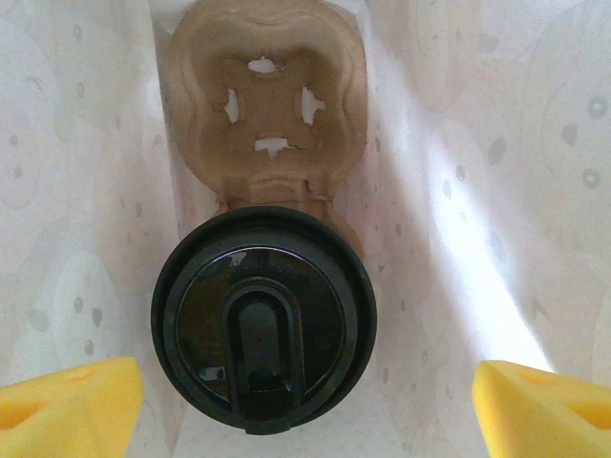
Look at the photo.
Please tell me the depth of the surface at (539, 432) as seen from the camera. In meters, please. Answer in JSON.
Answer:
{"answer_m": 0.068}
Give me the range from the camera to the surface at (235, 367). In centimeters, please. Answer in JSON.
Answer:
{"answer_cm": 13.9}
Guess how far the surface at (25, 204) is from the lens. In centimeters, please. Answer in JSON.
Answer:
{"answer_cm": 11.5}
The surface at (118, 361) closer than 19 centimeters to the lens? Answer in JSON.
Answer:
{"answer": true}
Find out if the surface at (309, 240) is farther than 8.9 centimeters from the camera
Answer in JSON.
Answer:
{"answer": true}
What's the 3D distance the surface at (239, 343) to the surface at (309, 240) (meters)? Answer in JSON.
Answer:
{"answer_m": 0.046}
